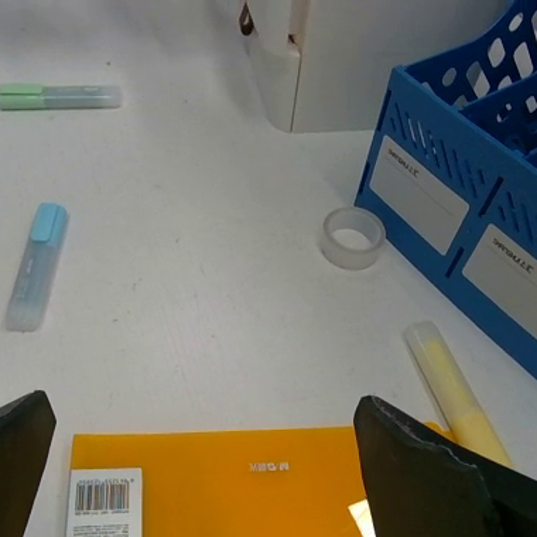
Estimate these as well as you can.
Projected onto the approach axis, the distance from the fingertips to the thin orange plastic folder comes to 3.7 centimetres.
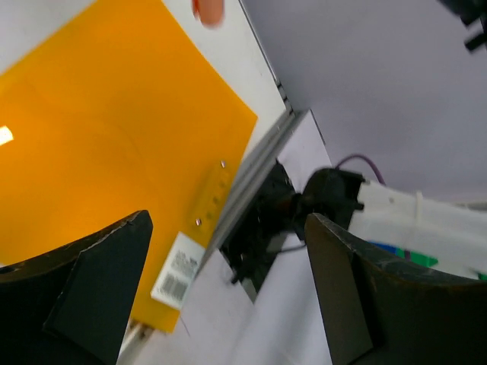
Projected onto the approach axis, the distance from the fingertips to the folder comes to 15.2 centimetres.
